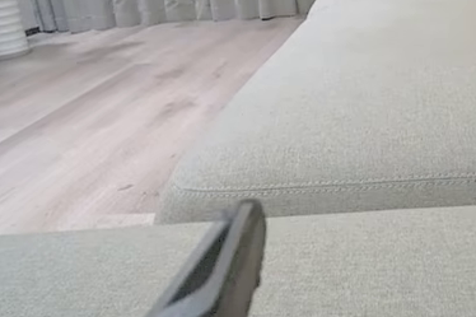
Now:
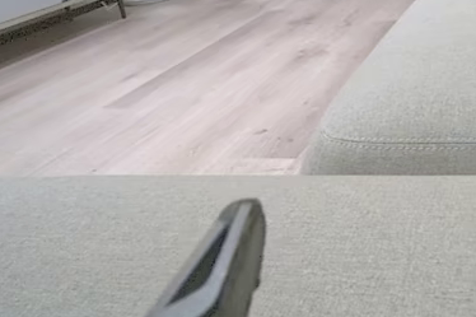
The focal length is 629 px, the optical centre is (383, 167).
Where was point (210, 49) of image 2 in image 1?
[72, 104]
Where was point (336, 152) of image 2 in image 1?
[186, 202]
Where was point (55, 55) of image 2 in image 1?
out of view
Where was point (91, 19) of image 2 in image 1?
out of view
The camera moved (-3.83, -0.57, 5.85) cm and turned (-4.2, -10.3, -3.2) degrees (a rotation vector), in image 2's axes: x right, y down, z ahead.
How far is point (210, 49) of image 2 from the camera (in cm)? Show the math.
Same point in image 1: (72, 104)
Lens distortion: small
Without the rotation = (72, 104) rotated by (4.2, 10.3, 3.2) degrees = (205, 49)
Shift in x = 205 - 210 = -5 px, too small to triangulate
Estimated depth ≈ 225.4 cm
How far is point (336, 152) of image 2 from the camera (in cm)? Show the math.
Same point in image 1: (186, 202)
Lens distortion: small
Without the rotation = (186, 202) rotated by (4.2, 10.3, 3.2) degrees = (305, 148)
Shift in x = 305 - 336 = -31 px
Pixels from centre = 305 - 383 = -78 px
Depth = (focal length · move right - pixels from centre · move ahead) / shift = (629 · (-3.83) - (-78) · 5.85) / (-31) = (-2409.07 - (-456.3)) / (-31) = -1952.77 / (-31) = 63.0 cm
